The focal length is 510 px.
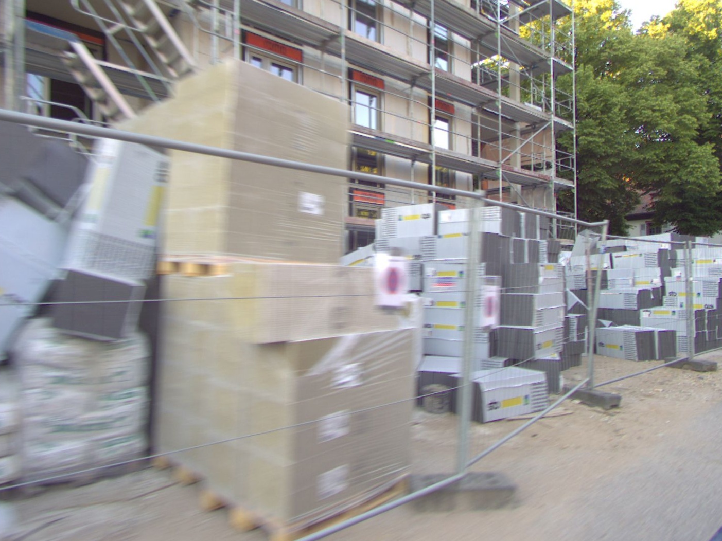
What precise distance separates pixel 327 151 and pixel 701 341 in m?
9.27

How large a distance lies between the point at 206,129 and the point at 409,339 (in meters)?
3.14

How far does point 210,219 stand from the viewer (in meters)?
3.53

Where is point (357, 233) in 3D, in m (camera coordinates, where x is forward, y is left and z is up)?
(12.84, 0.09, 0.90)

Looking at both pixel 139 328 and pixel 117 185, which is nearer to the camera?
pixel 117 185

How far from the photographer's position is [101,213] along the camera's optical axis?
3608 millimetres

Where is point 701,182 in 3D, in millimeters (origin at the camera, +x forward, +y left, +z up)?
(27145, -17339, 4319)

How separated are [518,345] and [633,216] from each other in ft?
154

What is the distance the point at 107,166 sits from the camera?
12.0 feet

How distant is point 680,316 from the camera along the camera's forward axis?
10194mm

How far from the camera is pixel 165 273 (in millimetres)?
3933

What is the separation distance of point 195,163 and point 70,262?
116 cm

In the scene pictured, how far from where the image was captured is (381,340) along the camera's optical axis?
573 centimetres

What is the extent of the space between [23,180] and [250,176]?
7.68ft

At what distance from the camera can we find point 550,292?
703cm

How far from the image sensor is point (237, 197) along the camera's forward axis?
3.42 meters

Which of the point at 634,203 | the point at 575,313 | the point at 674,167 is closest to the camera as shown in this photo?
the point at 575,313

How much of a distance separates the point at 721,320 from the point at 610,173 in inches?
730

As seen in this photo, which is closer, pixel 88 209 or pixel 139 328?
pixel 88 209

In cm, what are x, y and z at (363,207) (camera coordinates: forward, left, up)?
(1315, -5, 156)

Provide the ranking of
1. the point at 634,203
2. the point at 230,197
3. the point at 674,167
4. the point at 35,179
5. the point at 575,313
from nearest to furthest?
1. the point at 230,197
2. the point at 35,179
3. the point at 575,313
4. the point at 674,167
5. the point at 634,203

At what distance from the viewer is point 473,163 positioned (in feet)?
48.9

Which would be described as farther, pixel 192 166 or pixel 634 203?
pixel 634 203
